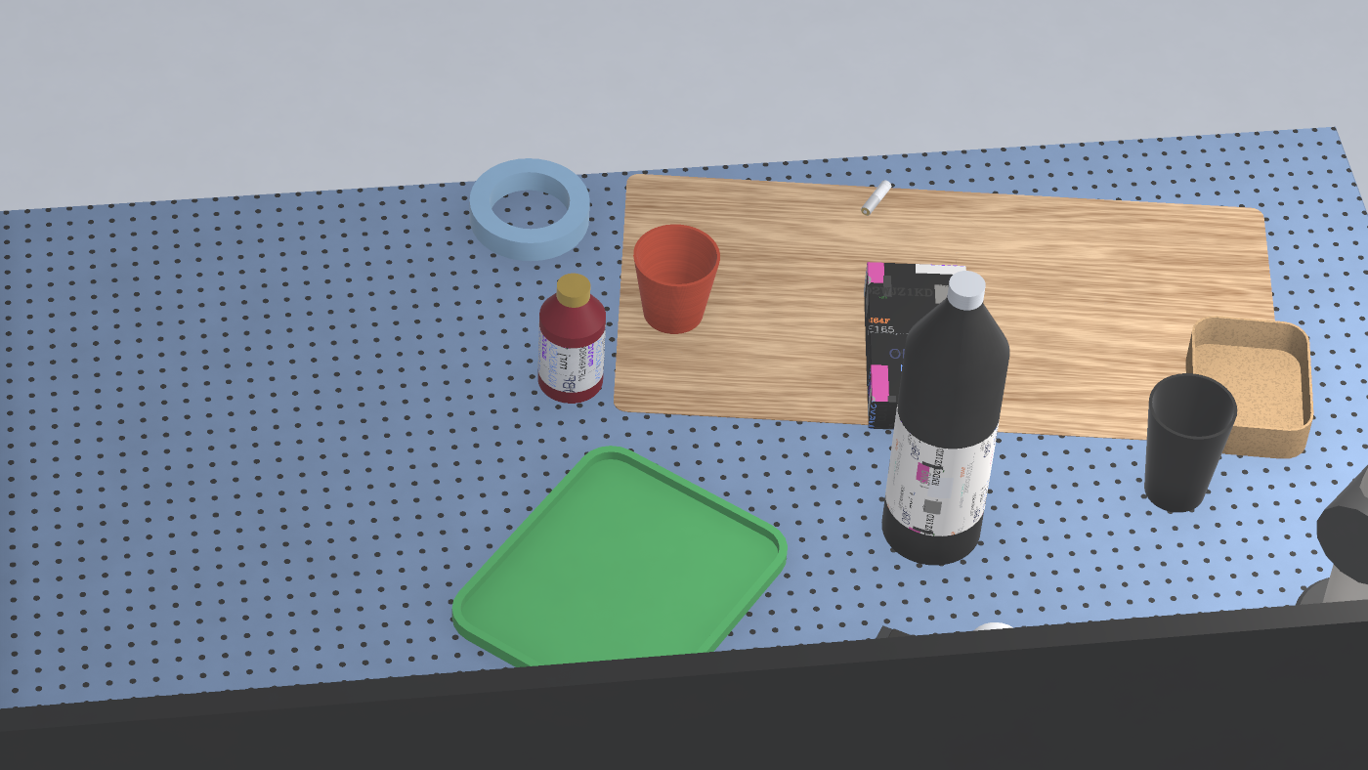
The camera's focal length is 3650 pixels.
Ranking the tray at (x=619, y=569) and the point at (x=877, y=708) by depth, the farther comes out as the tray at (x=619, y=569).
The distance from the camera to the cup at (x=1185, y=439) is 3.17 m.
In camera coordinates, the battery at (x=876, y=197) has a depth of 3.49 m.
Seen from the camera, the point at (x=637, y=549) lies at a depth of 3.20 m.
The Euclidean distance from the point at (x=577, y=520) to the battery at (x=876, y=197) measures 0.49 m.
